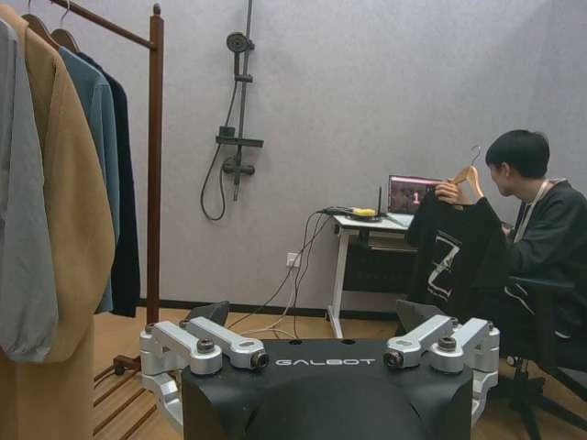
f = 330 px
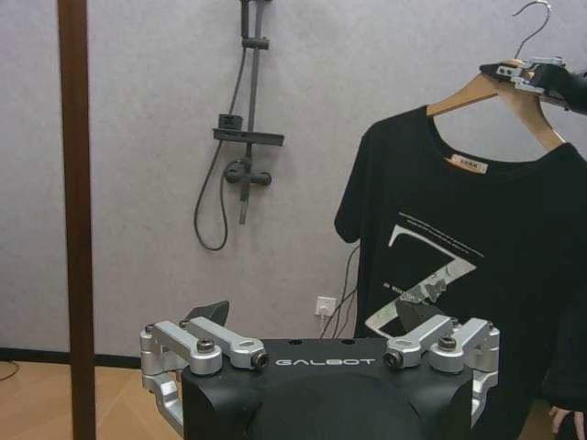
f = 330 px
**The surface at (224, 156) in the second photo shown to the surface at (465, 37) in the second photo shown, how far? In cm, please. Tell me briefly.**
Just about 105cm.

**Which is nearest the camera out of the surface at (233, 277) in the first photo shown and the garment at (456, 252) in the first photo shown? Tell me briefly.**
That's the garment at (456, 252) in the first photo shown.

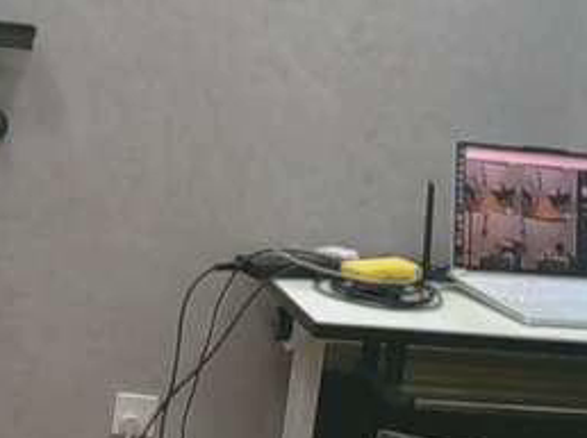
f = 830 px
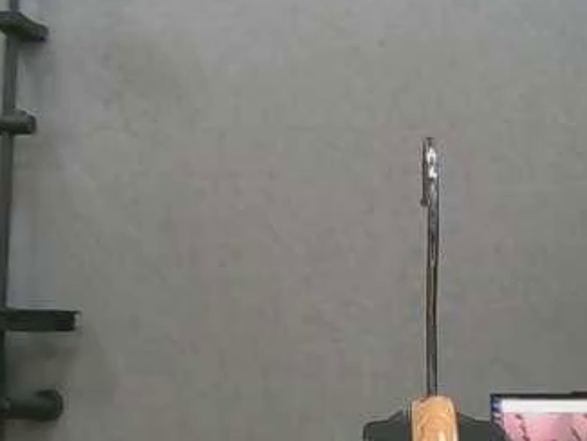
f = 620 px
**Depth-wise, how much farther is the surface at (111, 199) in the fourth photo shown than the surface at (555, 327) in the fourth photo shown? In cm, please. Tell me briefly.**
By about 21cm.

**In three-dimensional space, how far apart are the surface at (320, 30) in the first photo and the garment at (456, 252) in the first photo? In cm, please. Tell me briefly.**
Roughly 145cm.

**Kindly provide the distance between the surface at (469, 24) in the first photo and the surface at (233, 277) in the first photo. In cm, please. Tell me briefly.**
204cm

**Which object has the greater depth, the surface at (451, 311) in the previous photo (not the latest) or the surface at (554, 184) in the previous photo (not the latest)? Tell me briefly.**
It's the surface at (554, 184) in the previous photo (not the latest).

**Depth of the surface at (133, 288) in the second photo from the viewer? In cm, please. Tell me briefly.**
About 141cm.

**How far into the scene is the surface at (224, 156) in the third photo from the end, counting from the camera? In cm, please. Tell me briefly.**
Roughly 133cm.

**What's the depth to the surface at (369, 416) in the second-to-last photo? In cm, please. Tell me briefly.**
About 148cm from the camera.

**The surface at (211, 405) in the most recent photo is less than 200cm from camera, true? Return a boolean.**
true

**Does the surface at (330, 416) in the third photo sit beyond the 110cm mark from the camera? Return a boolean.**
true

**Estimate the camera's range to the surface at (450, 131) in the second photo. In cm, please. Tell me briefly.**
Roughly 133cm.

